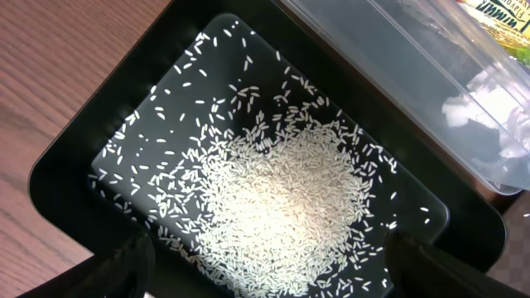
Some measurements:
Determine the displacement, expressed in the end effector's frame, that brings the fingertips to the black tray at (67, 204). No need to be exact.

0.14 meters to the left / 0.05 meters down / 0.08 meters forward.

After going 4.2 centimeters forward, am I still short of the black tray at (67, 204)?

Yes.

